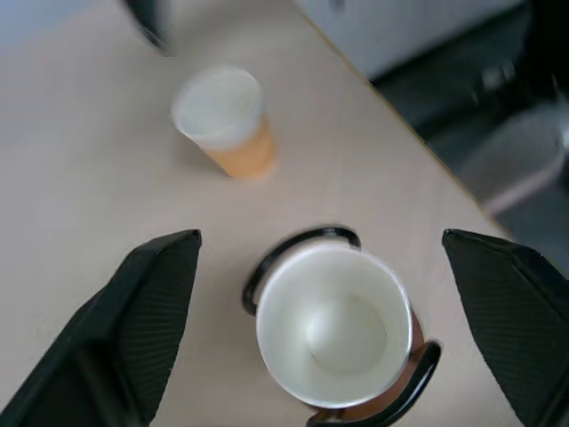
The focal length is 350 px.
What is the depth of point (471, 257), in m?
0.090
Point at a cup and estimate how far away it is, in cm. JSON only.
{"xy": [218, 108], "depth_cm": 29.7}
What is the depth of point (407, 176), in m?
0.308
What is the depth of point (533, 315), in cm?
6.6
